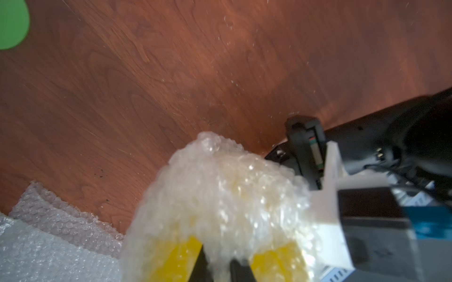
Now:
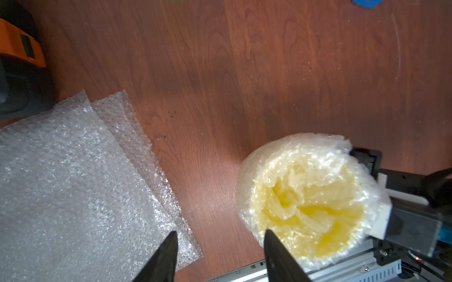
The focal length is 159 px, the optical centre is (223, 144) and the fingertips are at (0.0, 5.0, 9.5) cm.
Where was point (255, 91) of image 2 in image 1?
[177, 94]
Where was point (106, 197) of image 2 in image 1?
out of view
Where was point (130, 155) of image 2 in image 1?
[82, 239]
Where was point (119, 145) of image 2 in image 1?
[63, 238]
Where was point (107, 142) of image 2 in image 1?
[48, 242]
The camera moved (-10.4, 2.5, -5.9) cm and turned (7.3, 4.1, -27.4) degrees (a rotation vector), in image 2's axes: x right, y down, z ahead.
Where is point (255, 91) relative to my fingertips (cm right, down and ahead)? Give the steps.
Match in image 1: (177, 94)
Lens distortion: small
Without the rotation = (177, 94) rotated by (-7.3, -4.1, 27.4) degrees = (190, 97)
Shift in x = 190 - 255 = -65 px
Pixels from centre = 190 - 223 = -33 px
Depth = (focal length * move right - pixels from centre * move ahead) / shift = (159 * (-10.4) - (-33) * (-5.9)) / (-65) = (-1653.6 - 194.7) / (-65) = -1848.3 / (-65) = 28.4 cm
Right of the camera: about 5.8 cm
Down from the camera: about -8.8 cm
From the fingertips = (right, down, depth) - fingertips = (5.8, -8.8, 28.4) - (0.0, 5.0, 9.5) = (5.8, -13.8, 18.9) cm
Between the fingers? no
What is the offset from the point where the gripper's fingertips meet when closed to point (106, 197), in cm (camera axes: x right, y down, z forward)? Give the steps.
Match in image 1: out of view, so can't triangulate
Depth by eye: about 24.4 cm
Right of the camera: about -17.9 cm
Down from the camera: about 7.7 cm
From the fingertips = (right, down, depth) - fingertips = (-17.9, 7.7, 24.4) - (0.0, 5.0, 9.5) = (-17.9, 2.7, 14.9) cm
Between the fingers? no
